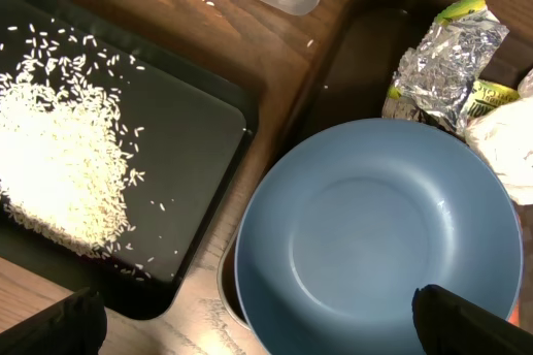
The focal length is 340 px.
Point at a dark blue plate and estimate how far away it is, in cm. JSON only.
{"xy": [379, 218], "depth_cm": 27.7}
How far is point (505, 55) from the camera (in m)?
0.271
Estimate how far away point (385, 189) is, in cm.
27.4
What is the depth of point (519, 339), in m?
0.063
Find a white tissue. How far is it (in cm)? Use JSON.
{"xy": [503, 133], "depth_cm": 24.4}
